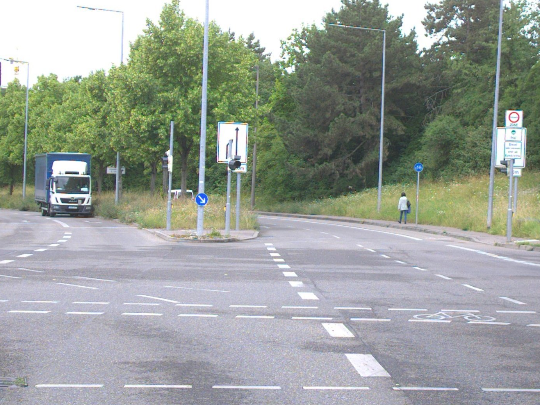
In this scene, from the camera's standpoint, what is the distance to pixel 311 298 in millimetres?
19727

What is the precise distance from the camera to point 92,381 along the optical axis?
34.6ft

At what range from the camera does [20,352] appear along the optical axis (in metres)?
12.2

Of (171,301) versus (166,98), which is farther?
(166,98)

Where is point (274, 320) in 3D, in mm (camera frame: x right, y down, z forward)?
(50, 1400, 16023)

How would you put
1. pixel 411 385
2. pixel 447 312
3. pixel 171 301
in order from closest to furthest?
1. pixel 411 385
2. pixel 447 312
3. pixel 171 301

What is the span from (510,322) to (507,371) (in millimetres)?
4660

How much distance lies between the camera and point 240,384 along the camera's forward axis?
1051 cm

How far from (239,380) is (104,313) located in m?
6.23

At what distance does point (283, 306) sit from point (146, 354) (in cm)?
622

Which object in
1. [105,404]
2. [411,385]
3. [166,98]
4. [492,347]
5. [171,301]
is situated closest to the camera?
[105,404]

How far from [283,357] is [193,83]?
51.4 m

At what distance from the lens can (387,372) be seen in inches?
446

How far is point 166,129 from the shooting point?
61366mm

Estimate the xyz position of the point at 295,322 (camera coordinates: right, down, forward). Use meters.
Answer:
(0.30, 1.40, 15.71)

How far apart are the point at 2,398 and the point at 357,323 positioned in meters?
6.50

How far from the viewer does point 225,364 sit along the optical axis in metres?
11.7

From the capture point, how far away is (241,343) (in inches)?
526

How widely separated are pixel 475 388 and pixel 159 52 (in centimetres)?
5373

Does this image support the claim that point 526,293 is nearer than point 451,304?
No

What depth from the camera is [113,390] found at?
10.2 m

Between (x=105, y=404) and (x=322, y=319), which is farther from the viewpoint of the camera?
(x=322, y=319)

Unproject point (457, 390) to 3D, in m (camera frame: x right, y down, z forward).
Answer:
(1.45, 1.44, 10.35)
